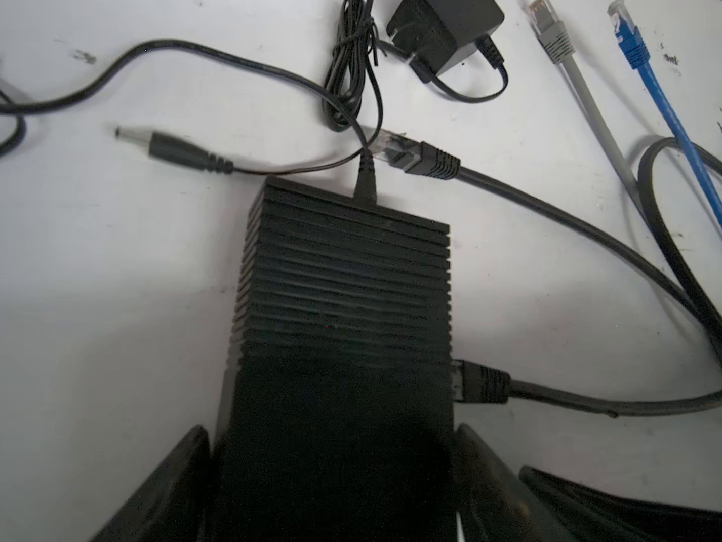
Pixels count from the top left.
Operator: If the camera faces along -z, as in OpenGL, which would have the smaller z coordinate, the switch or the black power adapter?
Robot: The black power adapter.
Operator: If the gripper moved right, as seen from its wrist camera, would that carry it toward the barrel connector?
Robot: No.
Operator: With only the camera's flash lighting them and equally reflective surfaces, which should I tell someone will look dimmer, the switch or the black power adapter?
Robot: The black power adapter.
Operator: Between the claim that the barrel connector is further left than the switch and the claim that the switch is further left than the barrel connector, which is correct, the second claim or the first claim?
Robot: The first claim.
